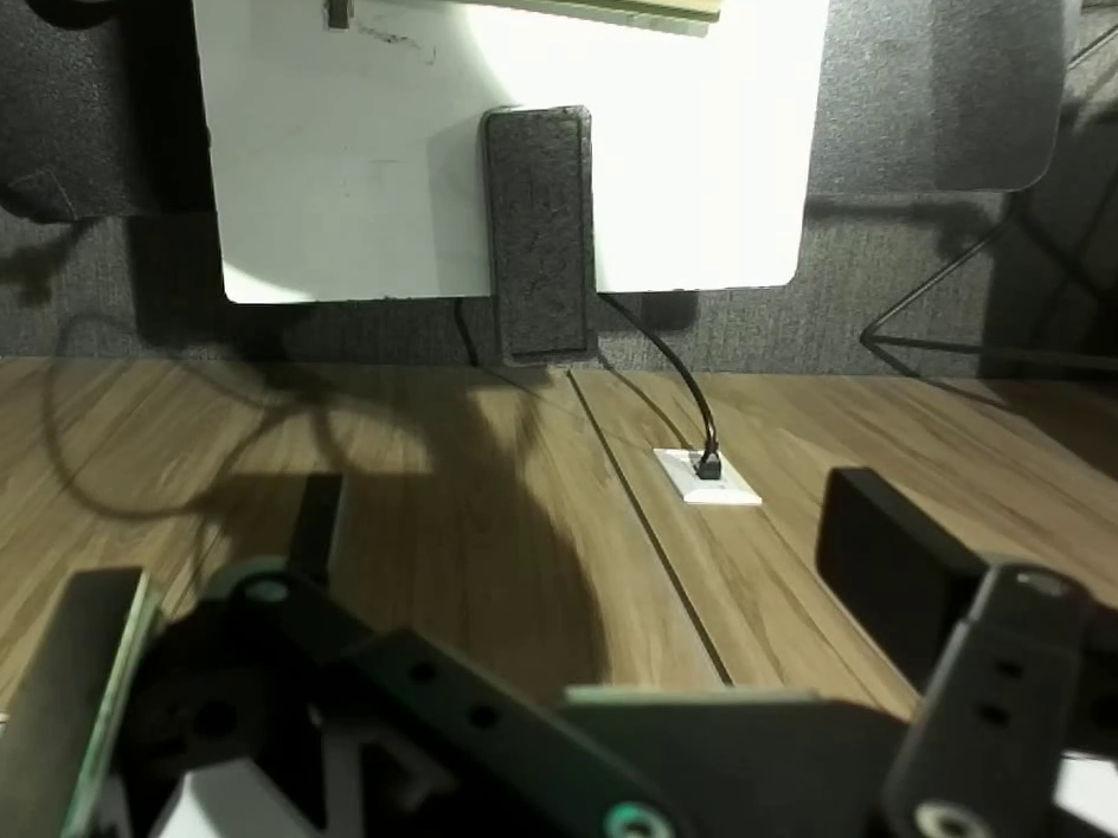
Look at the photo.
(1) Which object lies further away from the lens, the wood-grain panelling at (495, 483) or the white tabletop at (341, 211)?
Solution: the wood-grain panelling
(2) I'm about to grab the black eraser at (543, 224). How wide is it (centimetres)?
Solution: 5.2cm
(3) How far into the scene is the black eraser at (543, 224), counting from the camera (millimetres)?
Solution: 435mm
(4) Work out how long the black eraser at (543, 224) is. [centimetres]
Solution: 12.6cm
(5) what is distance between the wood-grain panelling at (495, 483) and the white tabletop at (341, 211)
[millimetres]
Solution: 594mm
